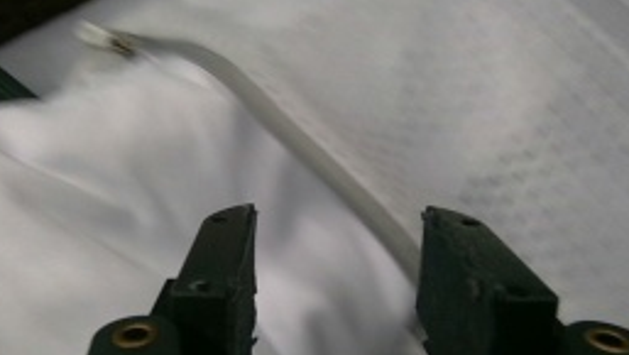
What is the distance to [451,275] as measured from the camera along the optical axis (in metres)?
0.09

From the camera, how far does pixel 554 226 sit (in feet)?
0.66

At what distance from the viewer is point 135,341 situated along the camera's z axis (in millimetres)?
66

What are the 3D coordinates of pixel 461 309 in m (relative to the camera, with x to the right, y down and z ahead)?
(0.022, 0.020, 0.081)

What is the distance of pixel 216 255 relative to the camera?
8.2 cm

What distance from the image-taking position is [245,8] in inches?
12.66

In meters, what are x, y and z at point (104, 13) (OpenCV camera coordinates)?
(-0.141, -0.109, 0.353)

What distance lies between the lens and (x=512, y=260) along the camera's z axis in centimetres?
8.1

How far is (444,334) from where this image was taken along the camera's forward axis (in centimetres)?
8.8

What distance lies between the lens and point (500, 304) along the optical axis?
70 mm

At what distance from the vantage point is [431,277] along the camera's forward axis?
9.5 centimetres
